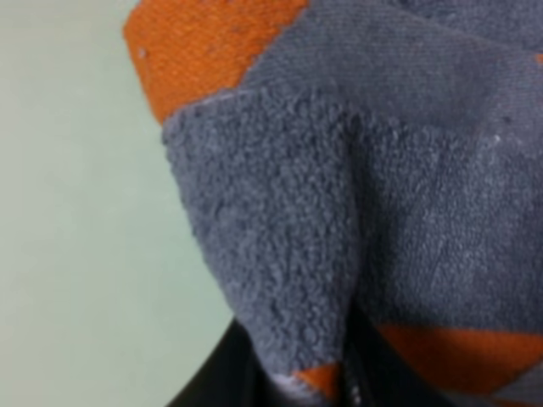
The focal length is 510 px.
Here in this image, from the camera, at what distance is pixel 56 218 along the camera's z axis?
0.220m

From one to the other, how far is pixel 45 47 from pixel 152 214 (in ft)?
0.269

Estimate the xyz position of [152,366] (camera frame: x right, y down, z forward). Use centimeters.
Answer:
(-5.1, 6.9, 21.8)

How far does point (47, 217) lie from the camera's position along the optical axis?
8.69 inches

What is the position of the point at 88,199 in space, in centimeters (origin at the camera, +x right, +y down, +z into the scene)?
(-7.7, -0.1, 21.8)

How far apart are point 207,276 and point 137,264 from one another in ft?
0.100

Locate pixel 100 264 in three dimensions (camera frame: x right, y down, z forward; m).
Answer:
(-0.073, 0.027, 0.219)

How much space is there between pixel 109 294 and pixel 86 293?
0.034ft

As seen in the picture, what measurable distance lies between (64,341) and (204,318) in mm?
63

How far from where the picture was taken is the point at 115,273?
0.218 m

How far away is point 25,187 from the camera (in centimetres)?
22.0

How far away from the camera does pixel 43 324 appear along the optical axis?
0.733ft

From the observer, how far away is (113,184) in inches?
8.48

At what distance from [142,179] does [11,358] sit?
9.7cm

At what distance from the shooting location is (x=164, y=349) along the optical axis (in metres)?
0.217

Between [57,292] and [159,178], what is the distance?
67 millimetres

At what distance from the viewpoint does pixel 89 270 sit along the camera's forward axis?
0.721 ft

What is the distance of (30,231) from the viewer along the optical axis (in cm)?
22.1
